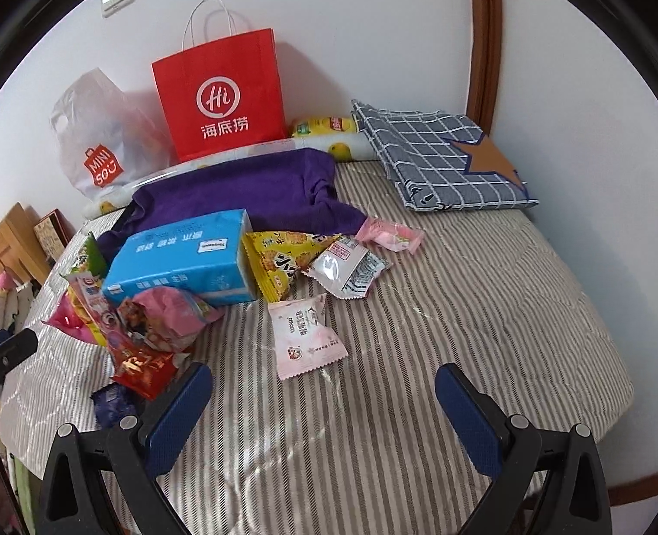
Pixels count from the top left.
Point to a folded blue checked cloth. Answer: x=437, y=157
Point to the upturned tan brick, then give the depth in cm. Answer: not in the image
